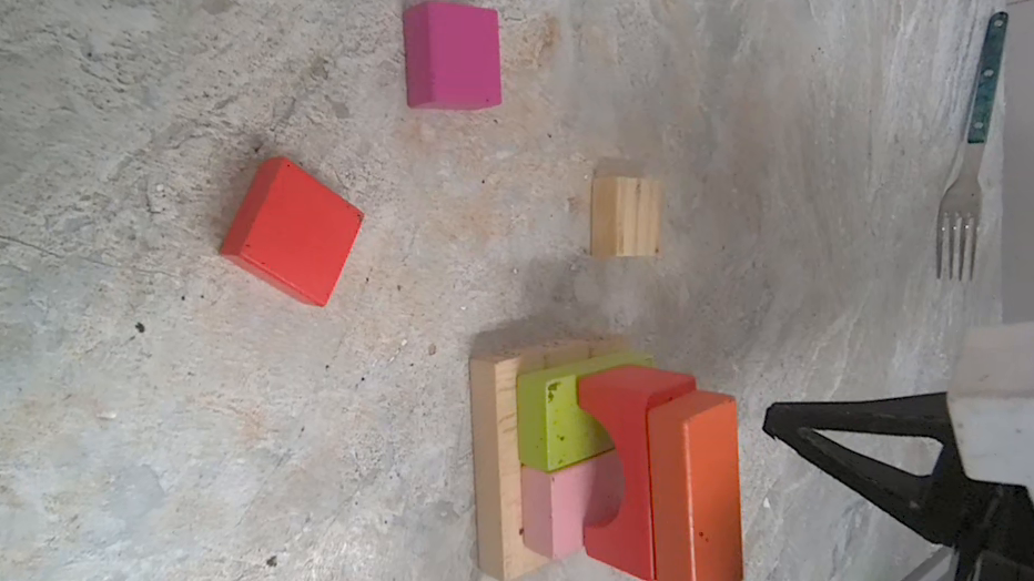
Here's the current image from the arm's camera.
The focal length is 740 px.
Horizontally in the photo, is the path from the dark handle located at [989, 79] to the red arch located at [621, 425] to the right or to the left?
left

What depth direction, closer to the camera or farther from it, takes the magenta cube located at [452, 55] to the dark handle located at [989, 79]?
farther

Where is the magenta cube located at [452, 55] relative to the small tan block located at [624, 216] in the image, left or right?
left

